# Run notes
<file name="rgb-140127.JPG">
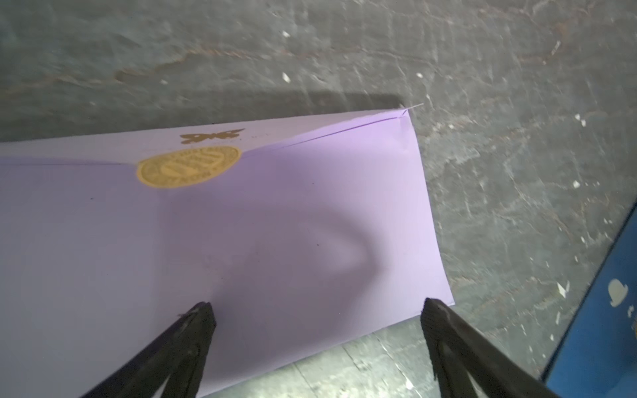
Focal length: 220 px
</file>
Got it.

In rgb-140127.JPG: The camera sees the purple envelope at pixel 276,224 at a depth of 11cm.
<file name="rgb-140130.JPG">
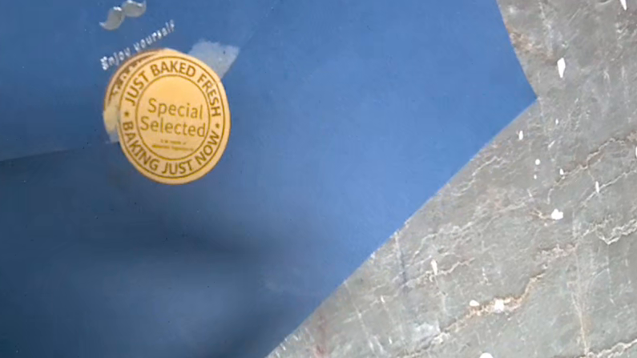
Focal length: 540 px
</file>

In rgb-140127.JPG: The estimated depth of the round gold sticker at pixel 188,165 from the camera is 10cm.
